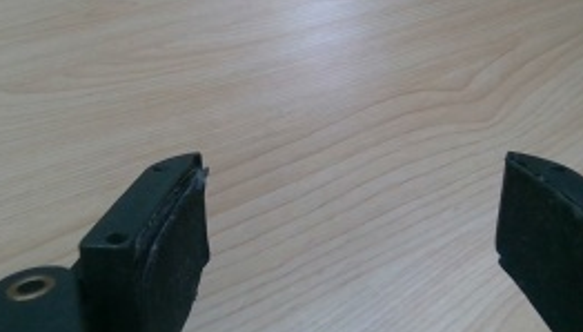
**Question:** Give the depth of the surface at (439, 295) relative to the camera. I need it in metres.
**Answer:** about 0.192 metres

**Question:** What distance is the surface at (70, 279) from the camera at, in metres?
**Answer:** about 0.069 metres

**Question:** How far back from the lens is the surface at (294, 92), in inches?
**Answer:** about 10.3 inches

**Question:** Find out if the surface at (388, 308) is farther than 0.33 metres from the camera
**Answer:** nope

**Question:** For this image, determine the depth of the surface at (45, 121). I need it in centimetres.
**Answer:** about 24.5 centimetres

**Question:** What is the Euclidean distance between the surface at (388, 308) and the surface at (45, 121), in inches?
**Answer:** about 7.4 inches

